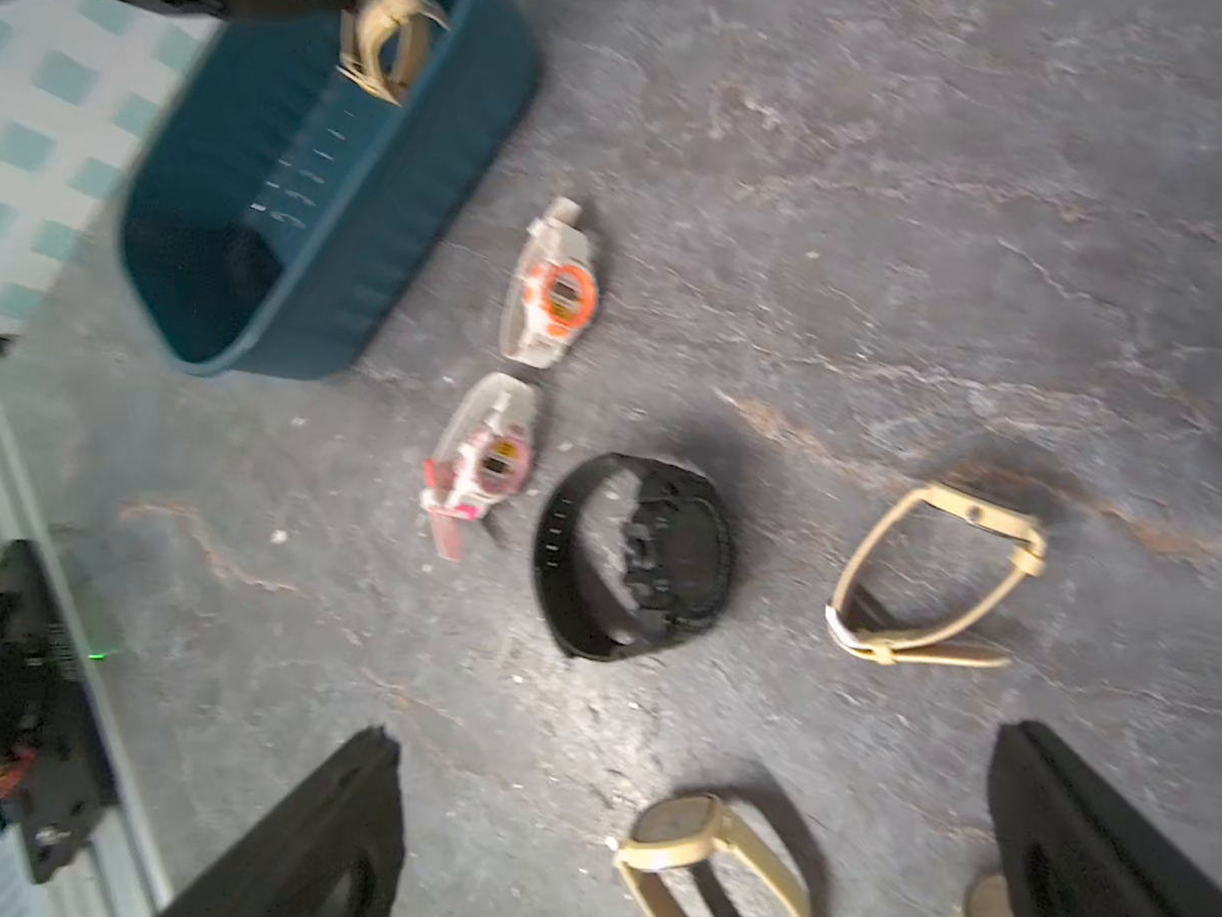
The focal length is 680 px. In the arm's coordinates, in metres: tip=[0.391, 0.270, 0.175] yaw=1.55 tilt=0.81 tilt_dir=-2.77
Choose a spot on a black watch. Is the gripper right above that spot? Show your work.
Black watch: at (677, 535)
Going straight down, the gripper lands at: (868, 670)
Gap right in the image ~ -0.057 m
Gap up in the image ~ 0.043 m
Image right, in the arm's axes = (cos(yaw), sin(yaw)) = (cos(1.55), sin(1.55)) = (0.021, 1.000)
Image up, in the arm's axes = (-sin(yaw), cos(yaw)) = (-1.000, 0.021)
Move = gap right * image right + gap up * image up = -0.057 * (0.021, 1.000) + 0.043 * (-1.000, 0.021) = (-0.044, -0.056) m
Goal = tip + move = (0.391, 0.270) + (-0.044, -0.056) = (0.347, 0.214) m
Length of the move = sqrt((-0.044)**2 + (-0.056)**2) = 0.071 m
Lined up (within 0.02 m)? 0.071 >= 0.02, so no
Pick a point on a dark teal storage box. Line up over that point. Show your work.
Dark teal storage box: at (299, 191)
Going straight down, the gripper lands at: (868, 670)
Gap right in the image ~ -0.328 m
Gap up in the image ~ 0.247 m
Image right, in the arm's axes = (cos(yaw), sin(yaw)) = (cos(1.55), sin(1.55)) = (0.021, 1.000)
Image up, in the arm's axes = (-sin(yaw), cos(yaw)) = (-1.000, 0.021)
Move = gap right * image right + gap up * image up = -0.328 * (0.021, 1.000) + 0.247 * (-1.000, 0.021) = (-0.254, -0.323) m
Goal = tip + move = (0.391, 0.270) + (-0.254, -0.323) = (0.137, -0.053) m
Length of the move = sqrt((-0.254)**2 + (-0.323)**2) = 0.411 m
Lined up before moving (within 0.02 m)? 0.411 >= 0.02, so no
